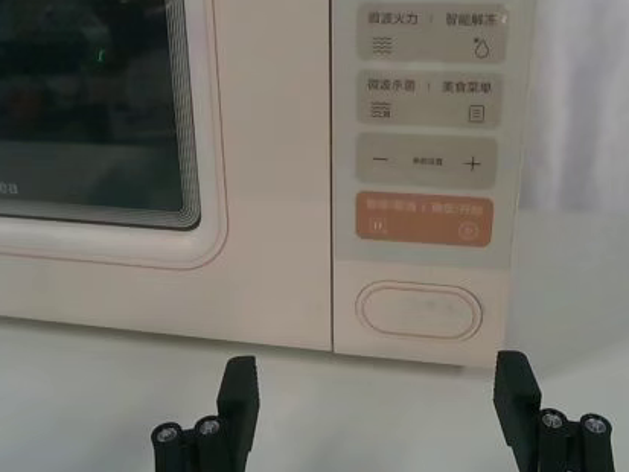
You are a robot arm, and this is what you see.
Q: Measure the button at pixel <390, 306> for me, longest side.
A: approximately 58 mm
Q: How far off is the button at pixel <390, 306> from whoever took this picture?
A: approximately 278 mm
